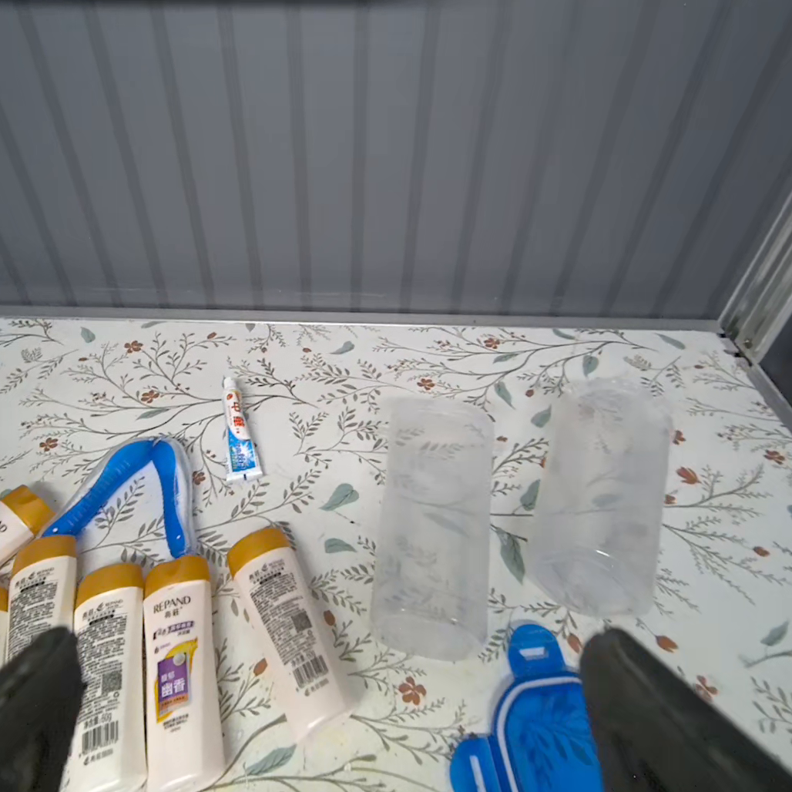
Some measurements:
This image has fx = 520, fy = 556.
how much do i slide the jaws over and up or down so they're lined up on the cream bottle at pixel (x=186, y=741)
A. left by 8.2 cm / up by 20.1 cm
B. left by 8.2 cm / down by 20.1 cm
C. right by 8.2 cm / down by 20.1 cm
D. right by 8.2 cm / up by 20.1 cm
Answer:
B
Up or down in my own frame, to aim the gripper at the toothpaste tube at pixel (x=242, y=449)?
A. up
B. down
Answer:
B
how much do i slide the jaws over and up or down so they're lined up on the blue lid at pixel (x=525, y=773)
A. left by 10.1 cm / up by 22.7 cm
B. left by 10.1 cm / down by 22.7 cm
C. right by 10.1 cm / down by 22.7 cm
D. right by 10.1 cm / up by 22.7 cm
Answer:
C
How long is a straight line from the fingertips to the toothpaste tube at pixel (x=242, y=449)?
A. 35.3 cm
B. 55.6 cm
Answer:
A
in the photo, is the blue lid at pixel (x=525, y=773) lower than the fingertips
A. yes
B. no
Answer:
A
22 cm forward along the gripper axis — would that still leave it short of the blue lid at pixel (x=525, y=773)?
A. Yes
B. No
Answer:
B
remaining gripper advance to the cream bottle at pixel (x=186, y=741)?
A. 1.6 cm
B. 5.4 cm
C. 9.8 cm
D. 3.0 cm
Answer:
C
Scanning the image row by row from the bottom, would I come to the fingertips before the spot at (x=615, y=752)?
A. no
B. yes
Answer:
A
